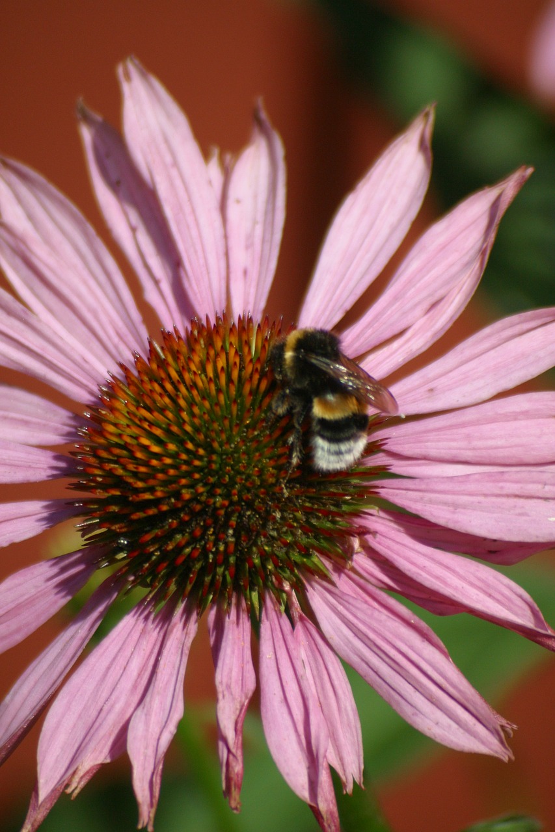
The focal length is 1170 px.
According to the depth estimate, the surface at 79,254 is 14.1 centimeters from the camera.
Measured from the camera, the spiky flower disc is 12.9 centimeters away.
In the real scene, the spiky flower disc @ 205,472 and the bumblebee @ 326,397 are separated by 1.6 centimeters, point to point.
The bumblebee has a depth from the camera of 12.4 centimeters.
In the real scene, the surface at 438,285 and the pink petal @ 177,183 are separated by 3.4 centimeters, point to point.
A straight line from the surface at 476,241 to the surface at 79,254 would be 4.7 centimeters long.
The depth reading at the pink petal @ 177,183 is 14.0 centimeters.
